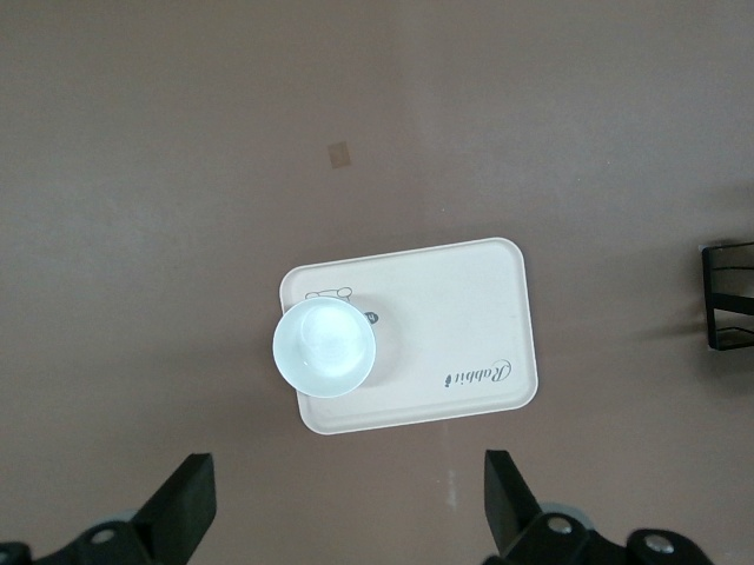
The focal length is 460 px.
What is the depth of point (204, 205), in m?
0.570
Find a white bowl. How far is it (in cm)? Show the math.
Location: (323, 341)
Opposite edges: (273, 347), (375, 347)
Span in pixels = 375 - 273 = 102 px
Real span ~ 11.8 cm
Distance from the camera = focal length * real span / span in pixels = 460 * 11.8 / 102 = 53.2 cm
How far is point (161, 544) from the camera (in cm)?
11.5
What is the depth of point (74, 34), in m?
0.553
